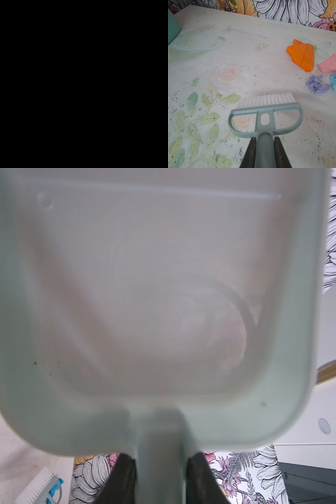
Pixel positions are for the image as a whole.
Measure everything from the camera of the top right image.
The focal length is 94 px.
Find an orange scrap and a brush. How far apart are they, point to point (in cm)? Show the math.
Orange scrap: pixel (301, 56), depth ≈ 28.7 cm
Brush: pixel (265, 110), depth ≈ 12.1 cm
Gap in the image plane ≈ 16.0 cm
Depth gap = 28.7 - 12.1 = 16.6 cm
Straight-line distance = √(gap in the image plane² + depth gap²) = √(16.0² + 16.6²) = 23.1 cm
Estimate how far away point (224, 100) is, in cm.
26.3
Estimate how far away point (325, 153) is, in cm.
19.2
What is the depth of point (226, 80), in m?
0.295
